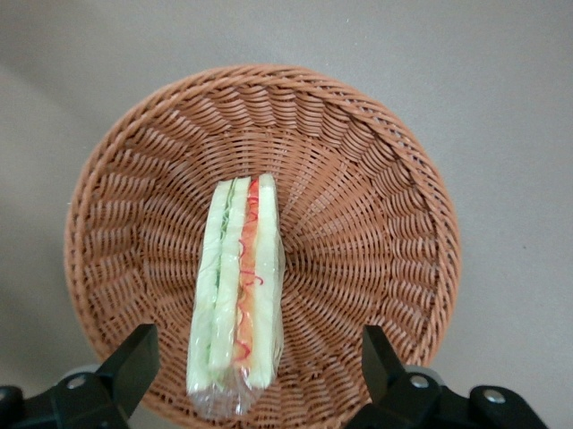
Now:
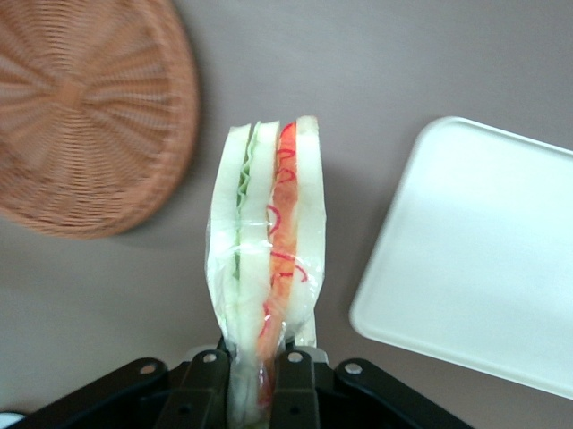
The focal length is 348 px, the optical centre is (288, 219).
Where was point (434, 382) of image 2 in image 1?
out of view
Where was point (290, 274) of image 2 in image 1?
moved
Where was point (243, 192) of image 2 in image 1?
moved
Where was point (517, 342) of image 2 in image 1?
out of view
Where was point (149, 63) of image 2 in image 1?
[375, 270]
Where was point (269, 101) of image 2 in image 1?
[470, 350]
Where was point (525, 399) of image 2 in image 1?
out of view
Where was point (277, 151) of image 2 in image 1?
moved
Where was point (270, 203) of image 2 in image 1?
moved
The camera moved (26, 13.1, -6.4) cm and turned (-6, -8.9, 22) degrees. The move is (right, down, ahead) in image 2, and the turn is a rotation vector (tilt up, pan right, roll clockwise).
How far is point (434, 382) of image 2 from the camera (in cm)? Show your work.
Same point in image 1: out of view, so can't triangulate
Depth by eye ≈ 43.6 cm
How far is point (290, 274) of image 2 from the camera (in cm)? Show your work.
Same point in image 1: it moved, so can't triangulate
Depth by eye ≈ 13.2 cm
